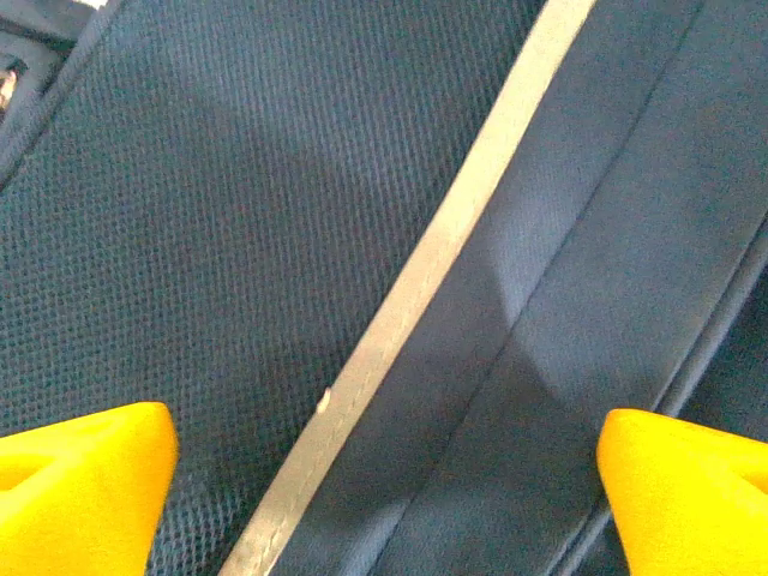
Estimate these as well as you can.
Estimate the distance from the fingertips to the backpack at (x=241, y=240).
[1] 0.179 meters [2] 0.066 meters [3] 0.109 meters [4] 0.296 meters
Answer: 2
